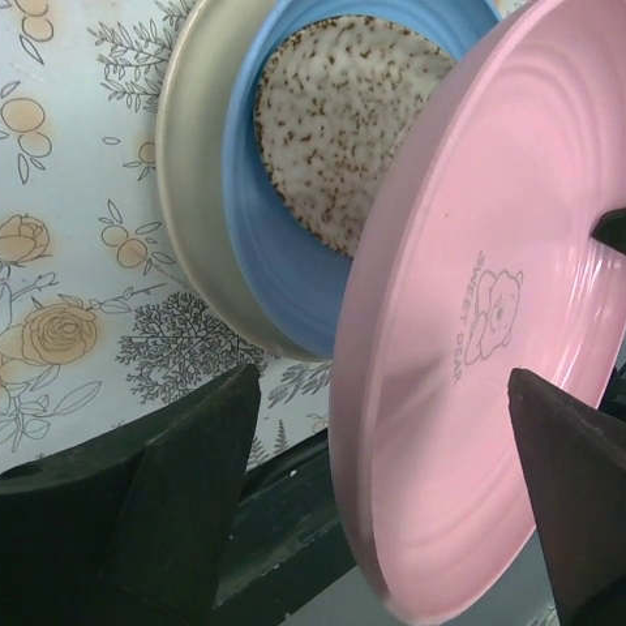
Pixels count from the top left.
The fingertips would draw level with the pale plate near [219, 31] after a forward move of 0.127 m.
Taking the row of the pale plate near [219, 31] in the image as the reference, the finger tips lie below it.
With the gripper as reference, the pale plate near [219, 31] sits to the left.
